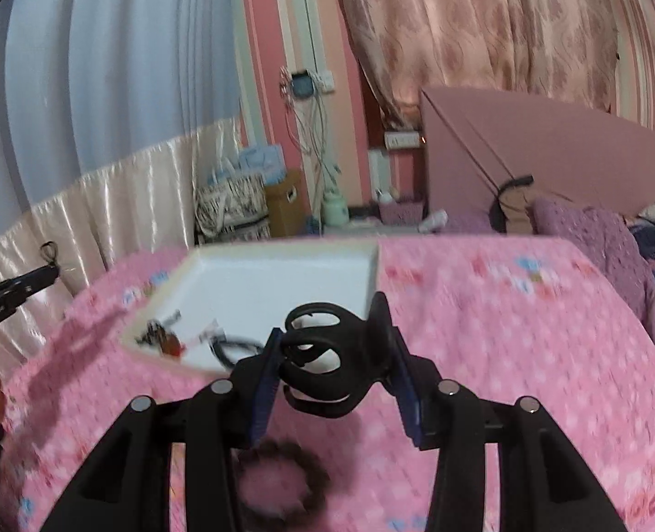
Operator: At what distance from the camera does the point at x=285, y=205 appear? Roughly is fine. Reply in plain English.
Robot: Somewhere near 1083 mm.
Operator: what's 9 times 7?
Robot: it's 63
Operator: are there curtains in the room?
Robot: yes, there are
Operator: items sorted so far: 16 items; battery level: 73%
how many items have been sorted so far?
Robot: 16 items have been sorted so far.
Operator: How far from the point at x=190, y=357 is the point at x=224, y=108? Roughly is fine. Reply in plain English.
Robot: Just about 1103 mm.
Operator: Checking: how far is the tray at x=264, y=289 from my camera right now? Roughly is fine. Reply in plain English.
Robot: About 403 mm.
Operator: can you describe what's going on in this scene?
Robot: a black gripper is holding a looped black item over a bed covered with a pink patterned sheet. a shallow white tray with a few small things in it sits on the bed, and a dark ring-shaped item lies nearby. behind it are curtains, a striped wall with some hanging cables, and a mauve padded headboard or sofa back.
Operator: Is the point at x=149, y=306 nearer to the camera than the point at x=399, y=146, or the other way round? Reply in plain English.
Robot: the point at x=149, y=306
